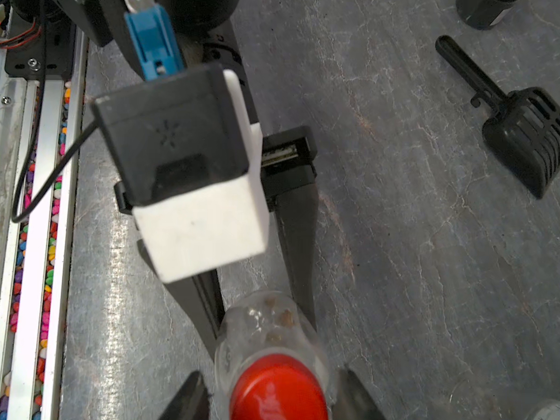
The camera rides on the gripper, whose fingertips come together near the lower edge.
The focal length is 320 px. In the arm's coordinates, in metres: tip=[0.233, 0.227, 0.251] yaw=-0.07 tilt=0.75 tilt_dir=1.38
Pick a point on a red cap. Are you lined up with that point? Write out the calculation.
Red cap: pixel (278, 416)
Where the gripper would land if it went straight down: (271, 392)
Gap right in the image: about 0.001 m
Gap up in the image: about -0.005 m
Image right, in the arm's axes = (cos(yaw), sin(yaw)) = (cos(-0.07), sin(-0.07)) = (0.998, -0.070)
Image up, in the arm's axes = (-sin(yaw), cos(yaw)) = (0.070, 0.998)
Move = gap right * image right + gap up * image up = 0.001 * (0.998, -0.070) + (-0.005) * (0.070, 0.998) = (0.001, -0.005) m
Goal = tip + move = (0.233, 0.227) + (0.001, -0.005) = (0.234, 0.222) m
Length of the move = sqrt(0.001^2 + (-0.005)^2) = 0.005 m
Lined up (within 0.02 m)? 0.005 < 0.02, so yes
